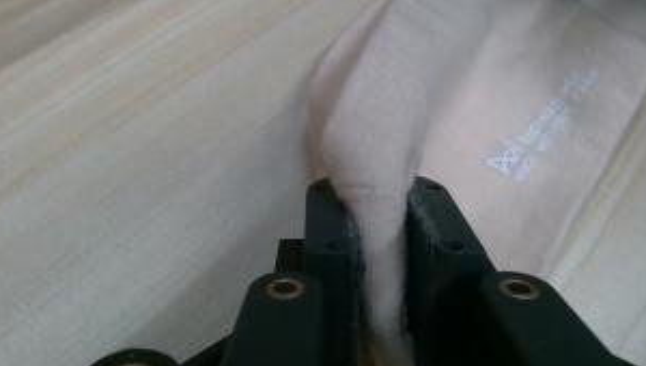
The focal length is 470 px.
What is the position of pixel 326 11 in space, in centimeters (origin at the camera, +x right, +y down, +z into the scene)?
(0.1, -5.4, 14.7)

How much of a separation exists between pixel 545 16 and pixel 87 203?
0.148m

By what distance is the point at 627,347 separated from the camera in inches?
4.52

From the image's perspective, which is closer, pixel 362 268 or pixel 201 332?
pixel 362 268

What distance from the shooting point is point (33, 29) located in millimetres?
131

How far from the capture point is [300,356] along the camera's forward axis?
0.181 ft

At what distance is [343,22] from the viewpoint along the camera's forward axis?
0.146 meters

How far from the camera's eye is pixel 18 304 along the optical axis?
102mm

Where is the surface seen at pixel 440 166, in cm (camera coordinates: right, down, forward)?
(2.8, -0.4, 11.3)

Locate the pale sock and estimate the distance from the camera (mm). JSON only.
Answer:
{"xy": [522, 89], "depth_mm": 132}

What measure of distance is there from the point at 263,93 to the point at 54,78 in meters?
0.055

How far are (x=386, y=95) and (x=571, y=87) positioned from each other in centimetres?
7.3

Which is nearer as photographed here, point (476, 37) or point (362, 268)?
point (362, 268)

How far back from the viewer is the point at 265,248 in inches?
4.49

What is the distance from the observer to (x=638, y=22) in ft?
0.529

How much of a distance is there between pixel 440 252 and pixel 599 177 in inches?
3.46

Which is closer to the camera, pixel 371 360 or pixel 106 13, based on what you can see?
pixel 371 360

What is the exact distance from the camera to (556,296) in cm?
6.4
